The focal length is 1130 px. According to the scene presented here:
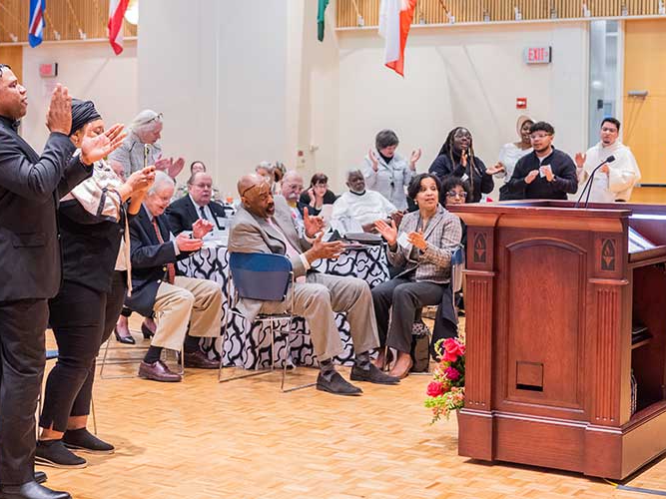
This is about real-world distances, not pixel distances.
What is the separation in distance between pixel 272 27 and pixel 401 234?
6153 mm

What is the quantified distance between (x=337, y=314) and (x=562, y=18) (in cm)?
651

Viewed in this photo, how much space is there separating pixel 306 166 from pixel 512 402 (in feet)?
28.3

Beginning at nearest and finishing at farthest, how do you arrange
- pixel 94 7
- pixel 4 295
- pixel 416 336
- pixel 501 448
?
pixel 4 295 < pixel 501 448 < pixel 416 336 < pixel 94 7

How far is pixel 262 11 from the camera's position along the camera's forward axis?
12420 millimetres

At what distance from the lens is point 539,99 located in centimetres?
1240

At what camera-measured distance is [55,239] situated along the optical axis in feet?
13.3

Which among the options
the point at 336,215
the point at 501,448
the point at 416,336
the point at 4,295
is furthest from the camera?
the point at 336,215

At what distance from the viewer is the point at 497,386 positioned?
4.59 metres

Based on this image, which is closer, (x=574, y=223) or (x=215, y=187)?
(x=574, y=223)

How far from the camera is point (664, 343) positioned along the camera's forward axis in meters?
4.85

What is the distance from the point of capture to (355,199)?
9.26 metres

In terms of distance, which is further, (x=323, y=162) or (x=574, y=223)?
(x=323, y=162)

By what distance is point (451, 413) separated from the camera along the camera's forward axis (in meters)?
5.61

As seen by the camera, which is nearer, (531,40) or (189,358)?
(189,358)

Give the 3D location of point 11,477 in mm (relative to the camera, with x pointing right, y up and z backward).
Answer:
(-1143, -811, -4059)

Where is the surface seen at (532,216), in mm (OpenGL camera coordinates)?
(779, 130, -4405)

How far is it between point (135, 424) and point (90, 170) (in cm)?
183

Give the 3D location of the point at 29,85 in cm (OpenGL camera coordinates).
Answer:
(-410, 222, -1541)

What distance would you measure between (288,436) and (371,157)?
539 cm

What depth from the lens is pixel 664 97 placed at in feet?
39.7

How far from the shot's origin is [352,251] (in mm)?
7054

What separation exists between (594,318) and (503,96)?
8550 mm
